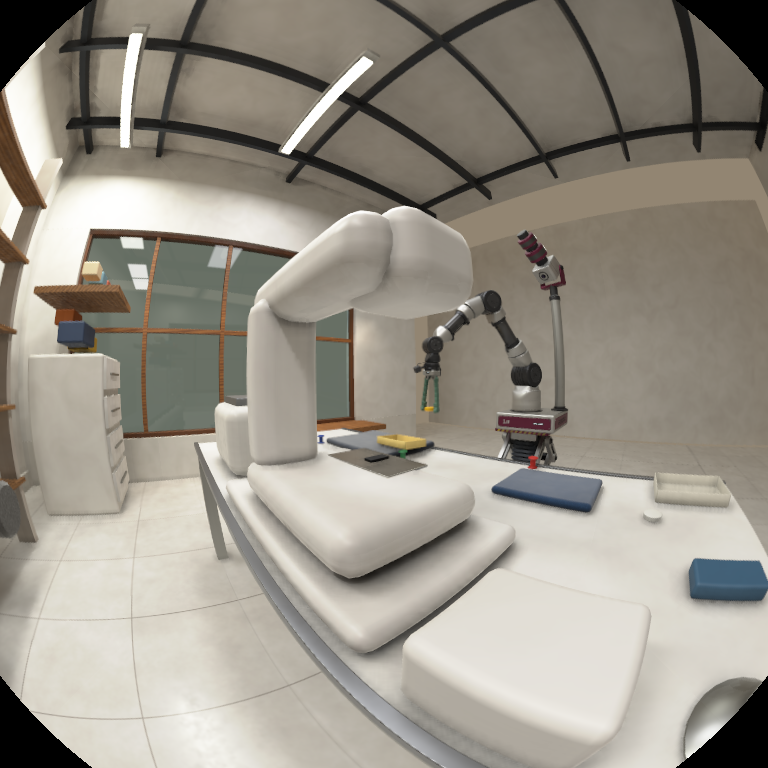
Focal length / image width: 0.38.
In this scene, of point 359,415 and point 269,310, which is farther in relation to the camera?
point 359,415

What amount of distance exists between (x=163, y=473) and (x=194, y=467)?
39.7 cm

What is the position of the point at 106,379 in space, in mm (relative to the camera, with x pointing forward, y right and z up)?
(1589, -2244, 36)

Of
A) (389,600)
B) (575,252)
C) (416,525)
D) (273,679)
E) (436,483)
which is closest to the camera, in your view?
(389,600)

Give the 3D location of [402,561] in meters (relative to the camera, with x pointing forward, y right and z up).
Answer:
(0.421, 0.031, -0.295)

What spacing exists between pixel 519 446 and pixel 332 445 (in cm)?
97.6

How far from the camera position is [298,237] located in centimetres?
362.0

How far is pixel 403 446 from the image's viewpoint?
1256 millimetres

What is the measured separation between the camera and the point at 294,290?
53.6 cm

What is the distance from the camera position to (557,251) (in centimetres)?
470.9

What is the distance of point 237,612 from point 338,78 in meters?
3.896

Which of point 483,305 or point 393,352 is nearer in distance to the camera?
point 483,305

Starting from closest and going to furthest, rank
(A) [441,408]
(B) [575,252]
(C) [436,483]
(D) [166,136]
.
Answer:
(C) [436,483], (D) [166,136], (B) [575,252], (A) [441,408]

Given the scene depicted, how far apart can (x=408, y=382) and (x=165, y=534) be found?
4.234 metres

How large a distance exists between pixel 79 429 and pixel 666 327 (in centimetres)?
759.5

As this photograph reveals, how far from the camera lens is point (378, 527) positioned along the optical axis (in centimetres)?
38.6

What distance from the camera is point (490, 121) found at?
7.600 feet

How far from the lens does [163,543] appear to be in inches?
54.35

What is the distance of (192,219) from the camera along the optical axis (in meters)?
2.624

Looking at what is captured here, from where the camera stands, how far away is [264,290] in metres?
0.669

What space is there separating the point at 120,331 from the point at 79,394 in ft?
3.894

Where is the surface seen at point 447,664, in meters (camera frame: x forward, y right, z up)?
(0.156, 0.052, -0.231)
